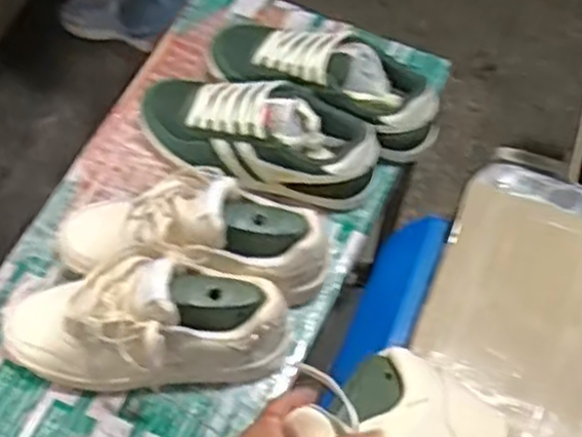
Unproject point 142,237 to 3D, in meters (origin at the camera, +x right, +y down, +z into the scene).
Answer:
(-0.137, 0.018, 0.721)

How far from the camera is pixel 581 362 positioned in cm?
66.7

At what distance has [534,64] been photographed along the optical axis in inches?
71.56

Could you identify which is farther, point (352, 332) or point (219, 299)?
point (352, 332)

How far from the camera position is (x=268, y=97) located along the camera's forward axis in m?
0.763

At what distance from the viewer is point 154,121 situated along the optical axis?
81.3cm

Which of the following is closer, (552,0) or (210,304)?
(210,304)

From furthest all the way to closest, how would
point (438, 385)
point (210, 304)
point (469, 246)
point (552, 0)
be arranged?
point (552, 0), point (469, 246), point (210, 304), point (438, 385)

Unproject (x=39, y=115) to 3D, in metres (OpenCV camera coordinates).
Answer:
(-0.551, -0.226, 1.698)

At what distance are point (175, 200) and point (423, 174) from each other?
1.043 metres

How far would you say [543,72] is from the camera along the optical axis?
1.821 metres

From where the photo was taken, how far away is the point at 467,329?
0.686 meters

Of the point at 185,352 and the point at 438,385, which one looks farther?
the point at 185,352

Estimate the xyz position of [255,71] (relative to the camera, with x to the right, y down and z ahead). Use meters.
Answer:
(-0.039, -0.160, 0.855)

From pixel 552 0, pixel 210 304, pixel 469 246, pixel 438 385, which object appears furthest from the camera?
pixel 552 0

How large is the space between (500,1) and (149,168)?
4.145 ft

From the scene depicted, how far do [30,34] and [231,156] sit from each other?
3.682 feet

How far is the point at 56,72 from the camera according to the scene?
1732 mm

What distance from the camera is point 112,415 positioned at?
0.719m

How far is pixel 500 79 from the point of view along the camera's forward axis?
1730mm

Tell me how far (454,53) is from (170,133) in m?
1.110

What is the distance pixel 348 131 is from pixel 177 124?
17.4 centimetres

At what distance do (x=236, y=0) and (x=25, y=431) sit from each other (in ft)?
1.762
